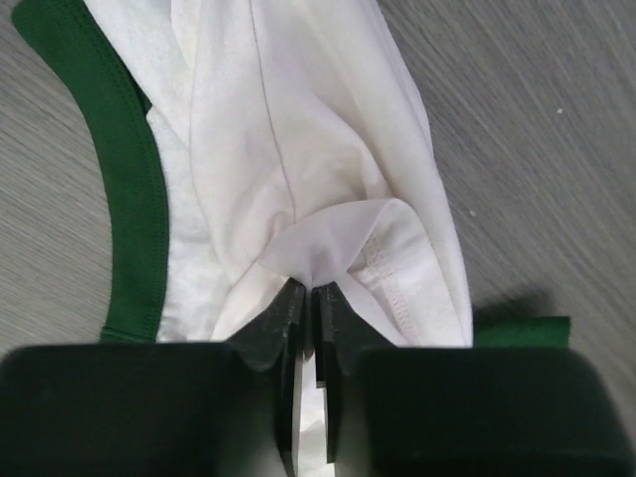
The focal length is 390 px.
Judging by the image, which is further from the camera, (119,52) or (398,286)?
(398,286)

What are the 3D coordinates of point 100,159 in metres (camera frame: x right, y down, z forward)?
(-0.092, -0.033, 0.162)

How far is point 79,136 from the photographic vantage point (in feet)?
0.523

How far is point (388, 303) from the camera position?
15.8 centimetres

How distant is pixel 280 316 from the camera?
10.0cm

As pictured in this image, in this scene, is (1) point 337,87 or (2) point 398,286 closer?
(1) point 337,87

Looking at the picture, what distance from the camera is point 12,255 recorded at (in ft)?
0.572

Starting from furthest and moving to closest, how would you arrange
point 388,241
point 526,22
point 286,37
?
point 526,22, point 388,241, point 286,37

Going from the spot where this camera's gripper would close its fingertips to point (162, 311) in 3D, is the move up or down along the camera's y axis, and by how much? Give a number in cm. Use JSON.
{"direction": "down", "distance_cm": 1.9}

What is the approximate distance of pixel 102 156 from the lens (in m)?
0.162

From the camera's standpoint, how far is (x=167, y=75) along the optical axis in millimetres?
134

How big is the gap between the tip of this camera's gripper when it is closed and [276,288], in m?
0.014

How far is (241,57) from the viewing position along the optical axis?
127mm

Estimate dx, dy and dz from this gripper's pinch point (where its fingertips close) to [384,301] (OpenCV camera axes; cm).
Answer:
(2.9, 0.8, 0.8)

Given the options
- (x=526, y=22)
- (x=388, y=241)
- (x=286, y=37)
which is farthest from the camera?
(x=526, y=22)

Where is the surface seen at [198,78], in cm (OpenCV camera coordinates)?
(-4.0, -5.3, 12.7)

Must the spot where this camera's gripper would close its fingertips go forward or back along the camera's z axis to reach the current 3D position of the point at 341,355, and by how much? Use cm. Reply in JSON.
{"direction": "back", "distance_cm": 7.6}

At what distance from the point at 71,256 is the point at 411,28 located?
0.184 metres

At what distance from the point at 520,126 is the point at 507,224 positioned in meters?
0.052

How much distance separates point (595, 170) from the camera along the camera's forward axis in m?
0.208

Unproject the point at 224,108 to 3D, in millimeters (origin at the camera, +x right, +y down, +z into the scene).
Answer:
(-33, -44, 133)

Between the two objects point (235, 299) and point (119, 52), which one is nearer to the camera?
point (119, 52)

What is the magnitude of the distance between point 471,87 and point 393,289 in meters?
0.101

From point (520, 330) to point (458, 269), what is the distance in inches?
3.30

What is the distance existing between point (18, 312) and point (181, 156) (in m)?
0.114

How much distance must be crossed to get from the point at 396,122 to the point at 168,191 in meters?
0.101

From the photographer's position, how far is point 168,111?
5.57 inches
